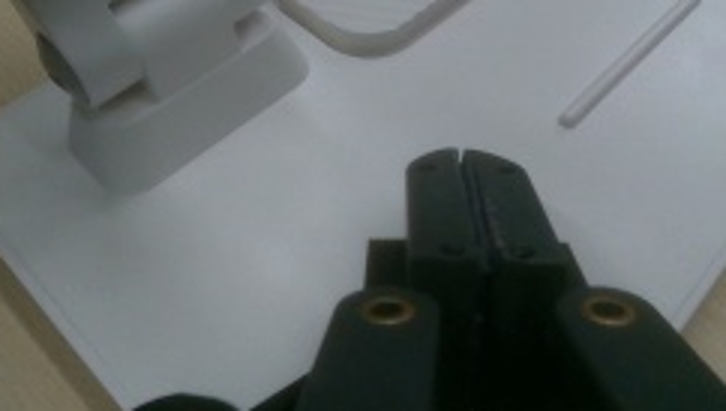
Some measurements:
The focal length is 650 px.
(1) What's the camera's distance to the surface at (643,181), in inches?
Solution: 4.9 inches.
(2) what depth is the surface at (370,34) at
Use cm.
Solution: 13.9 centimeters.
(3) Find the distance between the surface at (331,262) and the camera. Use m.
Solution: 0.115 meters.
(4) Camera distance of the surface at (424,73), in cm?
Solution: 13.8 centimeters.
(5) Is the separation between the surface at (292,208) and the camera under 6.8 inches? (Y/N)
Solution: Y.
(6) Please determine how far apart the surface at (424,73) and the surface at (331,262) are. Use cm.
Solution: 4.8 centimeters.
